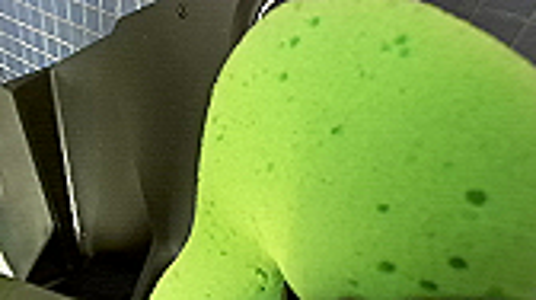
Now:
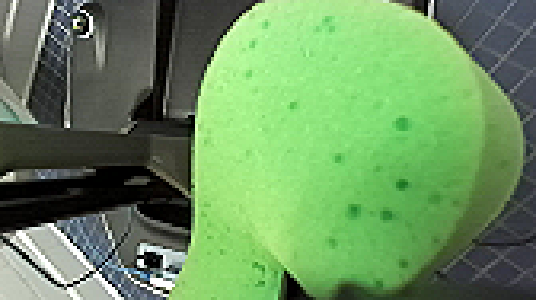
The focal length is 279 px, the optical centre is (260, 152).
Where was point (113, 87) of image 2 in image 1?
[25, 210]
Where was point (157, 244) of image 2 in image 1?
out of view
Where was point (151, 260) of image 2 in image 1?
out of view
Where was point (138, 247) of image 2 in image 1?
out of view
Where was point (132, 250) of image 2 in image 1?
out of view
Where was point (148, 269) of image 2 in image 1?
out of view
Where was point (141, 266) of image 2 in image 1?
out of view
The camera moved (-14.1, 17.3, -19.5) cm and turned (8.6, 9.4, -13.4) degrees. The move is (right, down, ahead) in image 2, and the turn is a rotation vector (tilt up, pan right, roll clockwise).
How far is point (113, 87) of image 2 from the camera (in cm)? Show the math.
Match in image 1: (25, 210)
Lens distortion: small
With the camera's turn undone = (25, 210) rotated by (-8.6, -9.4, 13.4) degrees = (-91, 194)
Disparity in x = -91 - 113 = -204 px
Pixels from centre = -91 - 260 = -351 px
Depth = (focal length · move right - pixels from centre · move ahead) / disparity = (279 · (-14.1) - (-351) · (-19.5)) / (-204) = (-3933.9 - 6844.5) / (-204) = -10778.4 / (-204) = 52.8 cm
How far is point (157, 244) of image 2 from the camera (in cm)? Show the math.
Match in image 1: out of view, so can't triangulate
Estimated depth ≈ 49.4 cm
